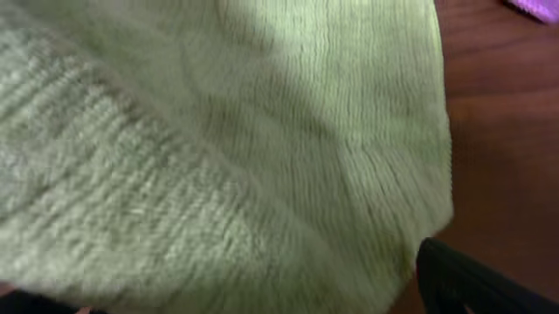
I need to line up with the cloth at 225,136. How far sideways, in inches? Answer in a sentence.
For the fingers to line up with the cloth at 225,136, the hand should shift 1.1 inches to the left.
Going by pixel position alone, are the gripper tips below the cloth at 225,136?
Yes.
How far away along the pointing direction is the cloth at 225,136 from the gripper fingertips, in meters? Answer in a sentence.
Along the tool axis, the cloth at 225,136 sits beyond the tool tip by 0.069 meters.
